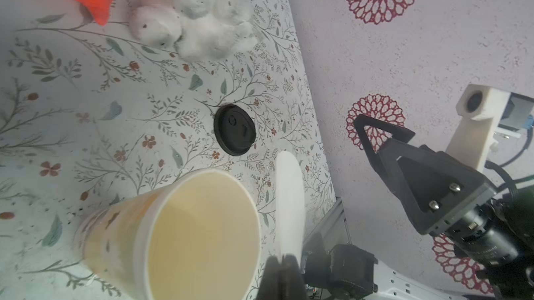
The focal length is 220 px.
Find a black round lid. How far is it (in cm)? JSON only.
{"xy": [234, 126], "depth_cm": 40.4}
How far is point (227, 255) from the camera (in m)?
0.174
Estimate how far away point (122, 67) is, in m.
0.279
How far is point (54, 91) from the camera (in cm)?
22.3
